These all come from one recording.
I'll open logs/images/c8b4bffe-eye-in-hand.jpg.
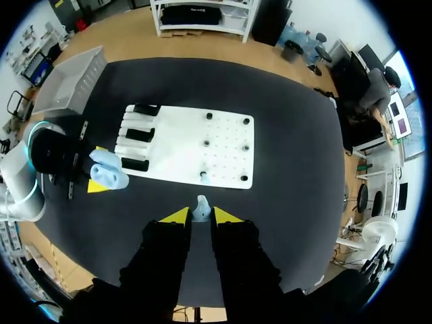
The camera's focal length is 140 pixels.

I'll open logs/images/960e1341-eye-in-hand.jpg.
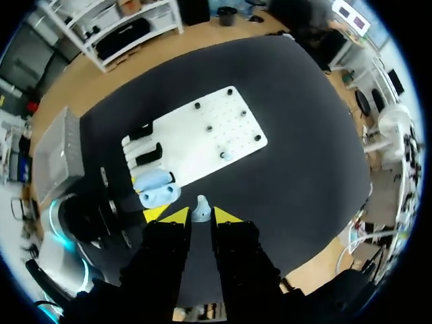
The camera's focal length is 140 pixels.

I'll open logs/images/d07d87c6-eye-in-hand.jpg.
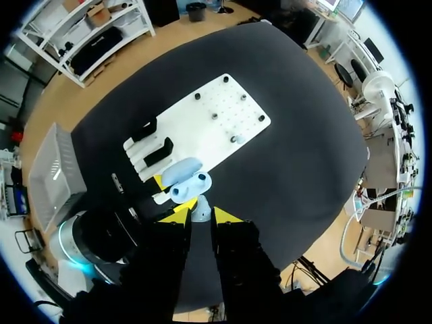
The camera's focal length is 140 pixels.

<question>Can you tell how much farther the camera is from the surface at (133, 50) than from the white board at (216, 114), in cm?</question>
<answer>That's about 93.2cm.</answer>
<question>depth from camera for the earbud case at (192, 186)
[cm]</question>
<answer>About 15.3cm from the camera.</answer>
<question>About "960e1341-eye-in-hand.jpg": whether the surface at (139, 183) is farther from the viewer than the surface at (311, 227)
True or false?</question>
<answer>False</answer>
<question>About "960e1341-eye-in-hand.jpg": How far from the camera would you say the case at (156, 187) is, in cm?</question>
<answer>About 15.9cm from the camera.</answer>
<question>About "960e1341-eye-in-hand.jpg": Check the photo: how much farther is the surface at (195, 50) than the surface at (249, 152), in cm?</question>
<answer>Roughly 6.0cm farther from the camera.</answer>
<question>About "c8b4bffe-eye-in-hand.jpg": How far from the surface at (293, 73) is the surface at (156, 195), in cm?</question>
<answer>Close to 190.2cm.</answer>
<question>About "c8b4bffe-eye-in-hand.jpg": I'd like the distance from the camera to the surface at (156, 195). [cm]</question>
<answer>Roughly 26.3cm from the viewpoint.</answer>
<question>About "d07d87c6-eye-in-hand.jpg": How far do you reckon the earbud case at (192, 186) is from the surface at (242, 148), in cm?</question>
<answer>Approximately 16.3cm.</answer>
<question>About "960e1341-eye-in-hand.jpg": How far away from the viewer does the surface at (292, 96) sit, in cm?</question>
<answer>It's roughly 29.7cm from the lens.</answer>
